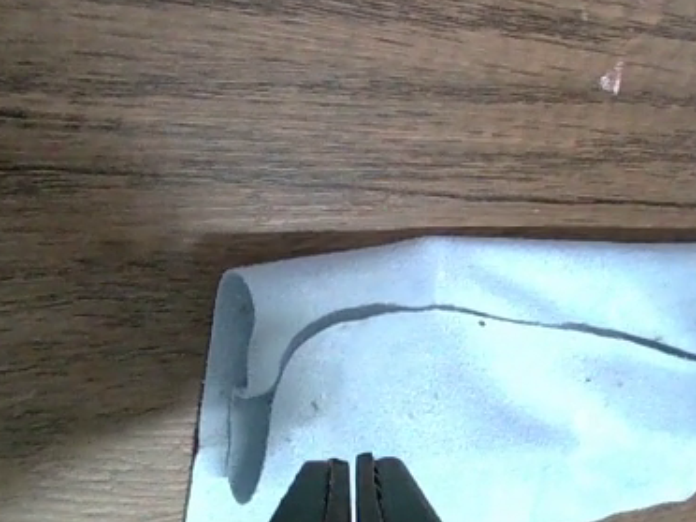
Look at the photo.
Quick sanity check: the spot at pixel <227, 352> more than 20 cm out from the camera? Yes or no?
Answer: No
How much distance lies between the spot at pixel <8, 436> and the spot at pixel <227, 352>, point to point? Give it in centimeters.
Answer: 3.1 cm
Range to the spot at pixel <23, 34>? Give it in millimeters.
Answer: 83 mm
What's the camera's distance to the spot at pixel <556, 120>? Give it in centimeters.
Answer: 12.4 cm
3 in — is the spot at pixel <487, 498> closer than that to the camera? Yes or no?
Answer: No
